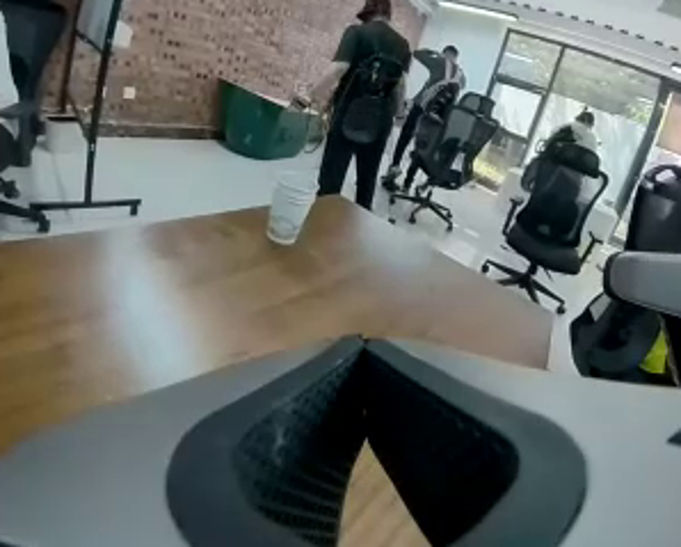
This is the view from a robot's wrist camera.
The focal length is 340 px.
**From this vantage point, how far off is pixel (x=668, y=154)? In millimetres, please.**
About 3442 mm

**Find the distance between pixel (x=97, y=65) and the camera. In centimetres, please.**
About 193.8 cm

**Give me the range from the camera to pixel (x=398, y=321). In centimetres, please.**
About 52.5 cm

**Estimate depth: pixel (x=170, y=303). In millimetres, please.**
About 415 mm

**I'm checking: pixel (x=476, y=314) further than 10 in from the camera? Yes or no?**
Yes

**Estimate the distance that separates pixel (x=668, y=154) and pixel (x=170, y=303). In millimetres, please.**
About 5809 mm

